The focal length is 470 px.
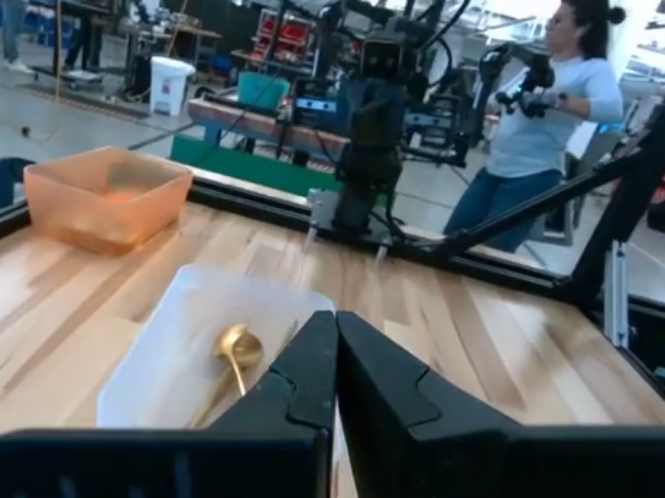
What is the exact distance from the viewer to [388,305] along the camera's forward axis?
0.566m

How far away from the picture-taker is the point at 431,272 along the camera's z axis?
70.8 centimetres

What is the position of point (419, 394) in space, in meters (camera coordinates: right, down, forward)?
(0.012, 0.020, 0.067)

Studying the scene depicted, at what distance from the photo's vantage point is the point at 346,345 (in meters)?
0.086

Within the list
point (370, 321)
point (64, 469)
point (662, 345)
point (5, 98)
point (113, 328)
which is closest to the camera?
point (64, 469)

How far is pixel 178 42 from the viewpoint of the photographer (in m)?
4.681

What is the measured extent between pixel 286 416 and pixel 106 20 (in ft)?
18.405

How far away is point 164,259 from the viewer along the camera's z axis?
1.690 feet

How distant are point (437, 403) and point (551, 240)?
3358mm

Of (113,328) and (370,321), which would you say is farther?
(370,321)

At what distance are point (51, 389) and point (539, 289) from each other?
2.191 feet

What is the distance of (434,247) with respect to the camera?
72.3 cm

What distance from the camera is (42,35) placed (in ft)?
15.575

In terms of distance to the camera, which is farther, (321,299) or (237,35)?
(237,35)

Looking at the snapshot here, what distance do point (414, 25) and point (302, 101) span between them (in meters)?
0.162

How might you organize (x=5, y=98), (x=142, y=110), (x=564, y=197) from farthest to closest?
(x=142, y=110), (x=5, y=98), (x=564, y=197)

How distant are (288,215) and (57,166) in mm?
320

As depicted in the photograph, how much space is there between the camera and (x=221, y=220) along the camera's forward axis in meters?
0.670

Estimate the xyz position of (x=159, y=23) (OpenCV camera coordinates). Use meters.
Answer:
(-1.746, -2.278, 4.586)

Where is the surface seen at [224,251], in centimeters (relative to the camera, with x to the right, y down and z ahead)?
(-13.5, 0.4, 57.6)

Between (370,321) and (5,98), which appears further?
(5,98)

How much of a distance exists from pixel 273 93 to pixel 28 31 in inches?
180.67

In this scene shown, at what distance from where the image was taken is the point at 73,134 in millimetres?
3755
